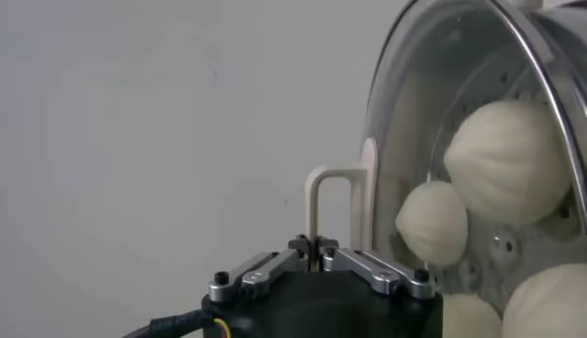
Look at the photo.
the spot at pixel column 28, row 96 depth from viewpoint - 54 centimetres
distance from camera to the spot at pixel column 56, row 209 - 57 centimetres
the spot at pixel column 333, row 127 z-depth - 55 centimetres
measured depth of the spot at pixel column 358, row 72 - 53 centimetres
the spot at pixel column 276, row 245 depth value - 58 centimetres
